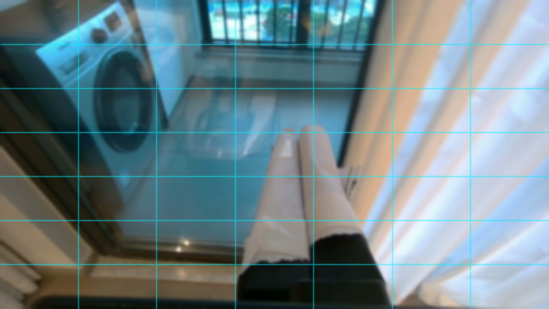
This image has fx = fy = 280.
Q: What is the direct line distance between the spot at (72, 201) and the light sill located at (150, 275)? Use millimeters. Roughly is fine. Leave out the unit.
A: 463
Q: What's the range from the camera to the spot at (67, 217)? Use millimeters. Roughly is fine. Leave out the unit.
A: 934
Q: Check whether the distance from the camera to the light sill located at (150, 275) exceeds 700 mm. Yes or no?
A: yes
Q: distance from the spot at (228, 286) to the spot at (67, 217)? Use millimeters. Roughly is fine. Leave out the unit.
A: 655
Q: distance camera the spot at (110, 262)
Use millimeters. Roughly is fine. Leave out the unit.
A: 1165
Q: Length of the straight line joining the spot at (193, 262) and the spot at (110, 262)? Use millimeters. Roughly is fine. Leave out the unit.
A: 356
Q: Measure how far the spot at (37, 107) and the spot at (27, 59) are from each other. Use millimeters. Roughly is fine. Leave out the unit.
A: 134
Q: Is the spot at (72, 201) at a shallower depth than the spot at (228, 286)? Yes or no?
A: yes
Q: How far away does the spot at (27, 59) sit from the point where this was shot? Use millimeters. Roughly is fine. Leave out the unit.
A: 594
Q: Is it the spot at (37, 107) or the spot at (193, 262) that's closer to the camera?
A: spot at (37, 107)
